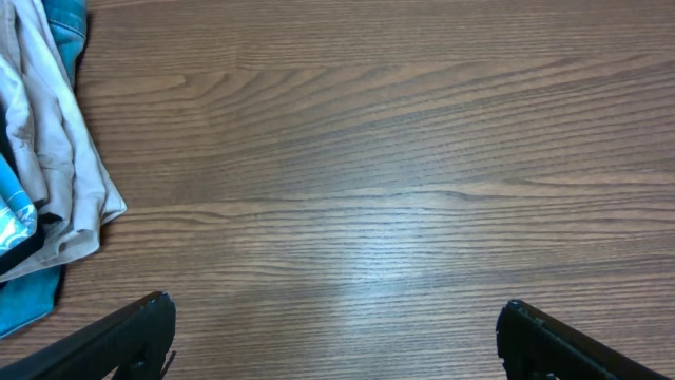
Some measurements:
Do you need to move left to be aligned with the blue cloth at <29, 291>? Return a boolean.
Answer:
True
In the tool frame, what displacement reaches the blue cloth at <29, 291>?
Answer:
Left by 210 mm, then down by 91 mm, then forward by 106 mm
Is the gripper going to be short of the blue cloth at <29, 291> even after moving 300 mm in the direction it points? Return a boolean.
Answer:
False
